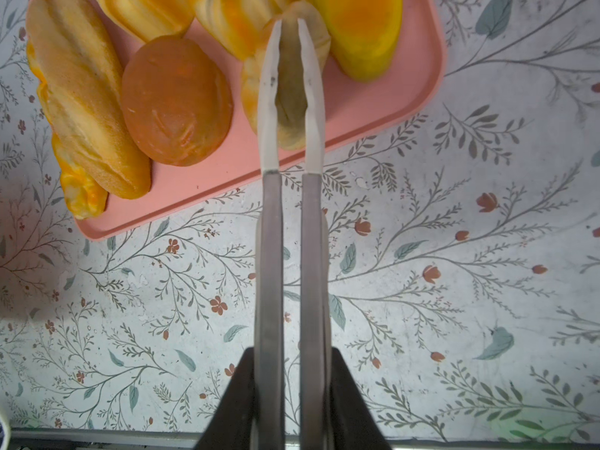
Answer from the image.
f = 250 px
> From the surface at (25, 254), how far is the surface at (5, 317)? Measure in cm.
~11.4 centimeters
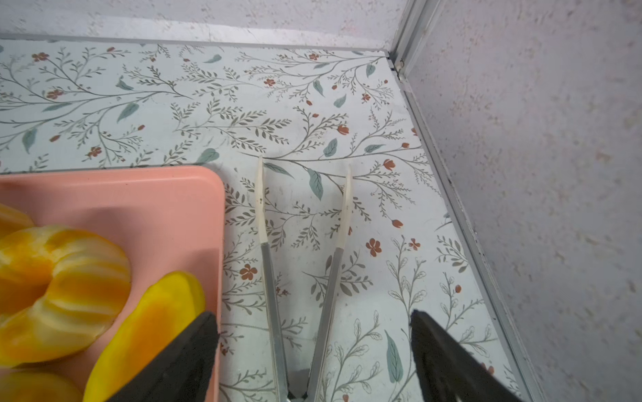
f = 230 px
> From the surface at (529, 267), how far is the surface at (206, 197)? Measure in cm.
~35.5 centimeters
